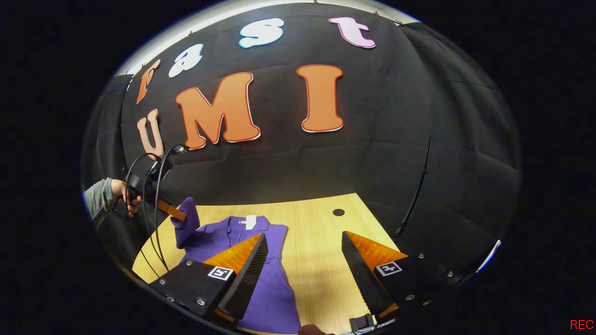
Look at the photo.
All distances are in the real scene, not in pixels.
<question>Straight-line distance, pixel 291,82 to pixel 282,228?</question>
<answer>Looks like 60.5 centimetres.</answer>
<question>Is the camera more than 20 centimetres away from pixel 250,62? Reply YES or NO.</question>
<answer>YES</answer>
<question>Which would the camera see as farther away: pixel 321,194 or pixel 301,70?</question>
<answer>pixel 321,194</answer>
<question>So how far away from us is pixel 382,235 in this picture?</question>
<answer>I'd say 44.3 centimetres.</answer>
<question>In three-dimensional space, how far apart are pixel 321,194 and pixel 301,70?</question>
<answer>My estimate is 62.9 centimetres.</answer>
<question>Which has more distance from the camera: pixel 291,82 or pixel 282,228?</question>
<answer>Farther: pixel 282,228</answer>
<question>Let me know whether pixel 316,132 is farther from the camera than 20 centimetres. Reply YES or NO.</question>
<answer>YES</answer>
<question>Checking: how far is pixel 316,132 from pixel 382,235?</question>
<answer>Best guess: 50.3 centimetres.</answer>
